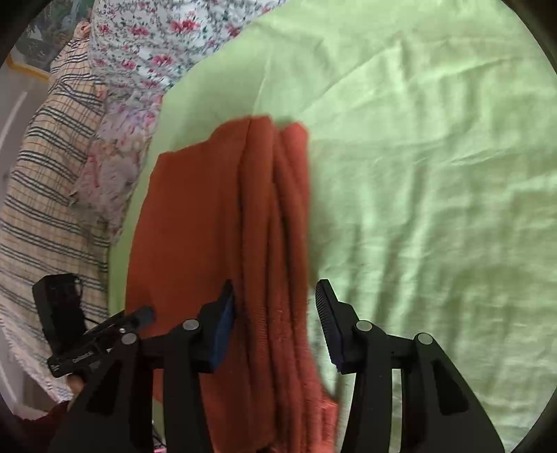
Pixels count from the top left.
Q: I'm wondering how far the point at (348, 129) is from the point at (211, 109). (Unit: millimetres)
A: 231 mm.
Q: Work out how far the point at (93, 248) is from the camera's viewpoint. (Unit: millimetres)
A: 434 mm.
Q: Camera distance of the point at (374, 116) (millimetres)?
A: 101 mm.
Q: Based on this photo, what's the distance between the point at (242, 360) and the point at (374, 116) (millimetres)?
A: 153 mm.
